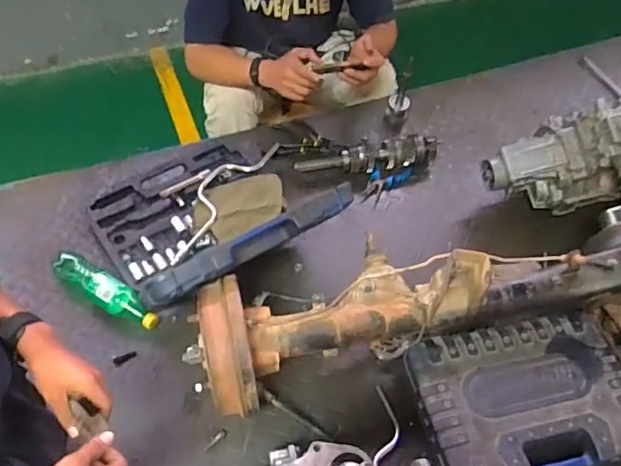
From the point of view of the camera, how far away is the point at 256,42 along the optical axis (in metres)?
1.558

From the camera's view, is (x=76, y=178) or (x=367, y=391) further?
(x=76, y=178)

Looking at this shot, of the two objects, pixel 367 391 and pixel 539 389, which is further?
pixel 367 391

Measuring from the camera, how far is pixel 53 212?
118.5 cm

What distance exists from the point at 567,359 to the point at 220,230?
709 millimetres

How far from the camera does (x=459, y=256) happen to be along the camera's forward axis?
2.974 feet

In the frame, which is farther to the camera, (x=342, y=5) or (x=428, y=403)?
(x=342, y=5)

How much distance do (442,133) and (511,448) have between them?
824 mm

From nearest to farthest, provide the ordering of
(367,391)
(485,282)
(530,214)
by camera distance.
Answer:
(485,282) → (367,391) → (530,214)

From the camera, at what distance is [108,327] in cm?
103.5

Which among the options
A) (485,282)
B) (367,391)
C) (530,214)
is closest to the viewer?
(485,282)

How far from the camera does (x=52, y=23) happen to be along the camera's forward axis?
8.289 feet

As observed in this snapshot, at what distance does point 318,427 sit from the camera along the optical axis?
2.955 feet

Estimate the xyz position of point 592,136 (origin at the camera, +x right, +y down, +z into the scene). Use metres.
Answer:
(0.579, -0.191, 1.151)

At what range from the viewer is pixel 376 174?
4.252ft

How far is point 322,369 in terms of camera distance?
102.1 cm

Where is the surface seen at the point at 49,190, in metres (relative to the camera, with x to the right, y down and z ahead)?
(-0.590, -0.090, 1.217)

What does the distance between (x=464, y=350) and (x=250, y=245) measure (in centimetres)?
43.6

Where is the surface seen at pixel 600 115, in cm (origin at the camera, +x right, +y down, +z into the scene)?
(58.7, -23.1, 113.9)

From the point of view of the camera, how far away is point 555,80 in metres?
1.596

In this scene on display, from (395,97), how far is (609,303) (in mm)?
728

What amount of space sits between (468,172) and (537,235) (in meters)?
0.241

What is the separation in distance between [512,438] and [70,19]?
8.478 ft
